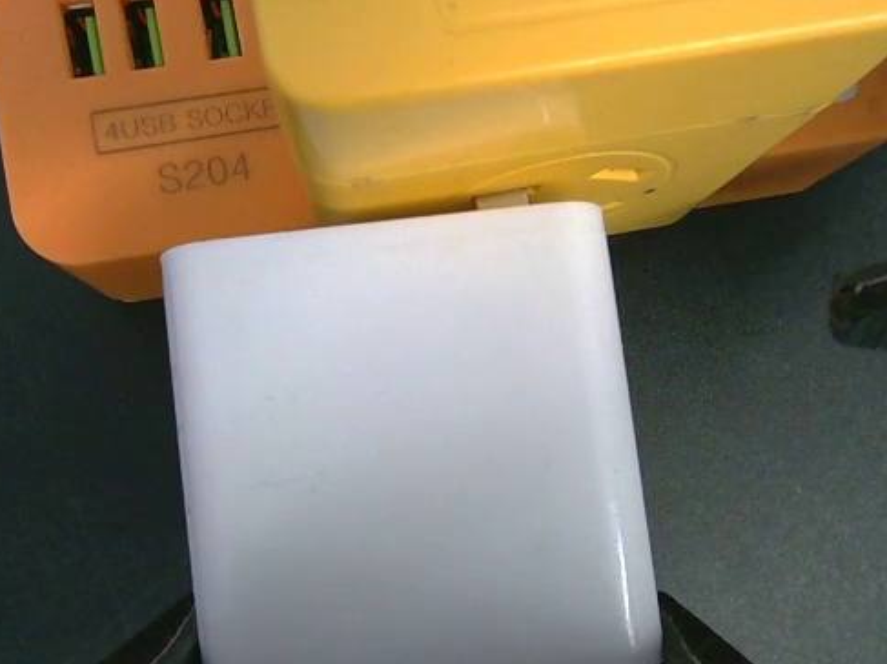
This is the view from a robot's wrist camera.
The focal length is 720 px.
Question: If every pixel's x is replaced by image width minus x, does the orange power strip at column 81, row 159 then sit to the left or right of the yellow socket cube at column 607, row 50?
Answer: Right.

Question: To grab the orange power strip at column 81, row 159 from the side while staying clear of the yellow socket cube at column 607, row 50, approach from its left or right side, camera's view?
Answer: Left.

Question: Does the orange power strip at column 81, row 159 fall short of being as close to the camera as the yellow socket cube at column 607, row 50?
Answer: Yes.

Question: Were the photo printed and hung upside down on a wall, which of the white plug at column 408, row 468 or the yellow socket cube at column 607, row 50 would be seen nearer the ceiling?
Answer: The white plug.

